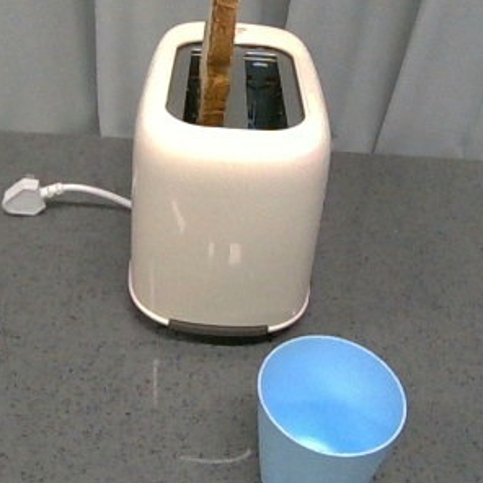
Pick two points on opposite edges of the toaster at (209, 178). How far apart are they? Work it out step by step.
Real span: about 12.6 cm
Opposite edges: (133, 174), (325, 186)
Span in pixels = sqrt((325 - 133)^2 + (186 - 174)^2) = 192 px
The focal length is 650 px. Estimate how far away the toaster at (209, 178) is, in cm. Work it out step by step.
Depth = focal length * real span / span in pixels = 650 * 12.6 / 192 = 42.7 cm
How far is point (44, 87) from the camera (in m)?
0.715
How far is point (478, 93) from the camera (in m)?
0.683
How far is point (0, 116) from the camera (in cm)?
74.0
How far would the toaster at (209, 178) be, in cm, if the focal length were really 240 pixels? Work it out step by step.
Depth = focal length * real span / span in pixels = 240 * 12.6 / 192 = 15.8 cm
